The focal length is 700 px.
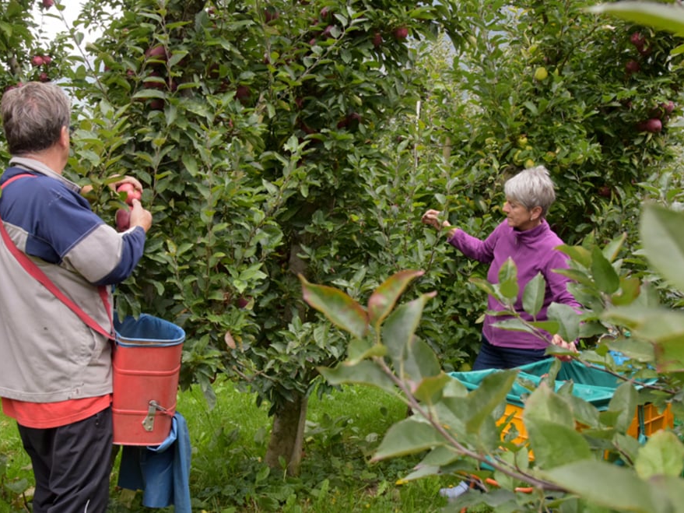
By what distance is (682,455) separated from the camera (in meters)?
0.73

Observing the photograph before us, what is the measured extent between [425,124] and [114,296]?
1.88 metres

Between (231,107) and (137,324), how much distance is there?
3.11 feet

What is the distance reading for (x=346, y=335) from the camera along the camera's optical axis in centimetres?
318

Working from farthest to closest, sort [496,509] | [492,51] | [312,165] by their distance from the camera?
[492,51] > [312,165] > [496,509]

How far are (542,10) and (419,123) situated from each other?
5.31 ft

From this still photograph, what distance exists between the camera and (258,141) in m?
2.88

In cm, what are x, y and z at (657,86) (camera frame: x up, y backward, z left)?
(104, -430, -193)

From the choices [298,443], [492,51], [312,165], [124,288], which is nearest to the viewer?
[124,288]

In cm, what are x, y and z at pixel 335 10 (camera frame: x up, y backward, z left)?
(110, -313, 3)

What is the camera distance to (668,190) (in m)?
2.22

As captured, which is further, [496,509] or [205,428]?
[205,428]

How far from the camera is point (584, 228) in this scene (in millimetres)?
4341

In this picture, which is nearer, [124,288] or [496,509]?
[496,509]

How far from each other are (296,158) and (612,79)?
2650 millimetres

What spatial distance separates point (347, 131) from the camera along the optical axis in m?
3.36

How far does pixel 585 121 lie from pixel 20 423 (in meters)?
3.67

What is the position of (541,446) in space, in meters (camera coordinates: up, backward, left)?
(-0.20, -0.74, -0.21)

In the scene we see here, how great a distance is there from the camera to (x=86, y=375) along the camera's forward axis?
2057mm

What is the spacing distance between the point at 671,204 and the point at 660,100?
2467mm

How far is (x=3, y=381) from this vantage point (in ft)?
6.70

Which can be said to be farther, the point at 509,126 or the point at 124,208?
the point at 509,126

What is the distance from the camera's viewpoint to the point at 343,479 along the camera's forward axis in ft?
12.1
